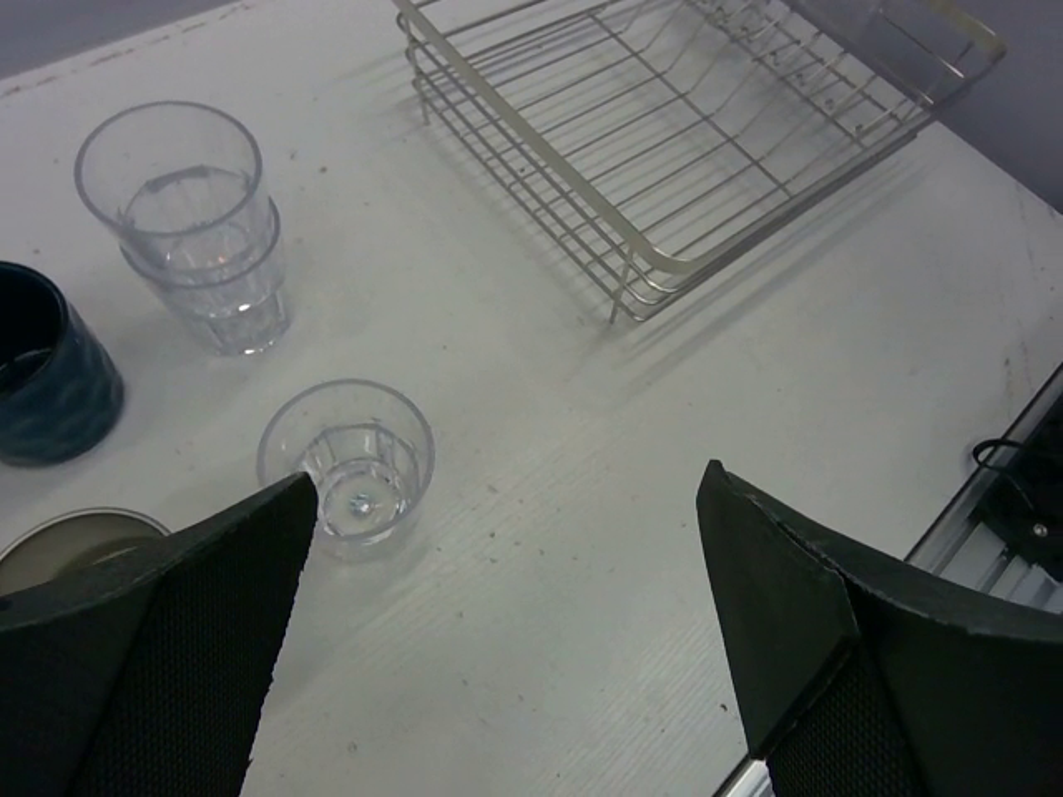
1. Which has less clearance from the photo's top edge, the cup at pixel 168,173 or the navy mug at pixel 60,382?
The cup.
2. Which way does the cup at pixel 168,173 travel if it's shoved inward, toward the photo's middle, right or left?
Right.
